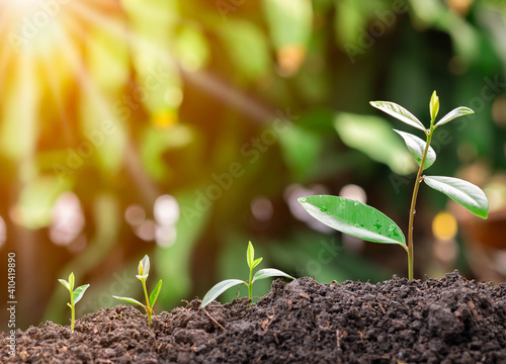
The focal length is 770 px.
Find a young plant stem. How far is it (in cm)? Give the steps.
Location: (414, 204)
Edges: (408, 277), (432, 119)
Size in pixels = sqrt((432 - 408)^2 + (277 - 119)^2) = 160 px
Real size ≈ 11.1 cm
Depth = focal length * real size / size in pixels = 770 * 11.1 / 160 = 53.4 cm
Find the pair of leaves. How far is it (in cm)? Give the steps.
Location: (238, 282)
Edges: (202, 298), (282, 271)
Size in pixels = sqrt((282 - 202)^2 + (298 - 271)^2) = 84 px
Real size ≈ 6.0 cm
Depth = focal length * real size / size in pixels = 770 * 6.0 / 84 = 55.0 cm
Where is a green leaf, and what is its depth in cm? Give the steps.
Location: (353, 218)
Edges: (299, 198), (405, 239)
Size in pixels = sqrt((405 - 299)^2 + (239 - 198)^2) = 114 px
Real size ≈ 8.2 cm
Depth = focal length * real size / size in pixels = 770 * 8.2 / 114 = 55.4 cm
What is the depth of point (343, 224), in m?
0.546
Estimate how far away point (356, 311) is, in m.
0.516
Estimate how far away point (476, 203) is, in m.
0.504
